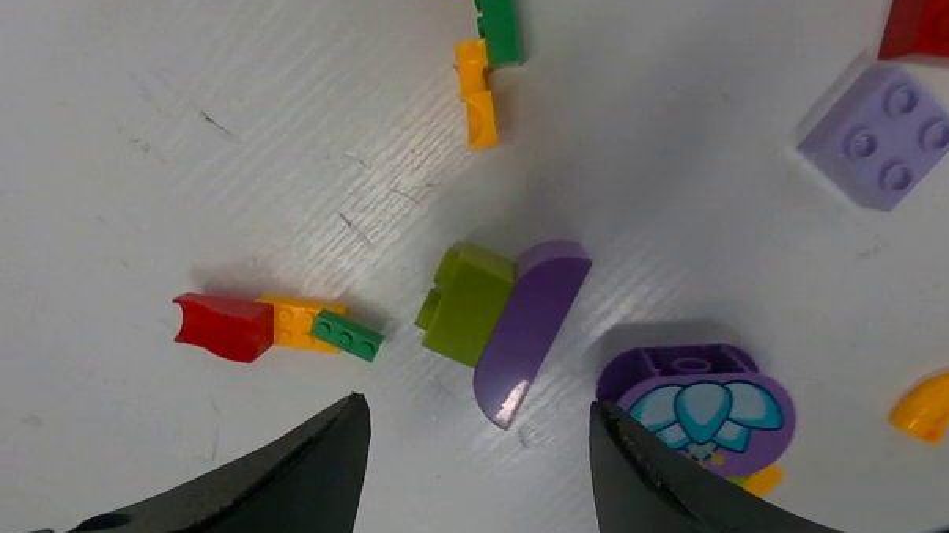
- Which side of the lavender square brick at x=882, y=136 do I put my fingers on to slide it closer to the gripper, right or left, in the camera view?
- Right.
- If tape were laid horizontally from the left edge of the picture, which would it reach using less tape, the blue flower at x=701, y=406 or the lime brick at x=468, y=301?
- The lime brick.
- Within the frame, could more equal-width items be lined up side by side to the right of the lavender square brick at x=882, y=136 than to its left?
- No.
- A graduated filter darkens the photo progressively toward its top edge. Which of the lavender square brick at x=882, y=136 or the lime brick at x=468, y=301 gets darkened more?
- The lavender square brick.
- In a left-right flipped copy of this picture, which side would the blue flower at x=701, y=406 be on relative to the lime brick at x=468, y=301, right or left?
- Left.
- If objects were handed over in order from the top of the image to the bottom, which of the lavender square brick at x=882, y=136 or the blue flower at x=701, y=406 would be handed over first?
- The lavender square brick.
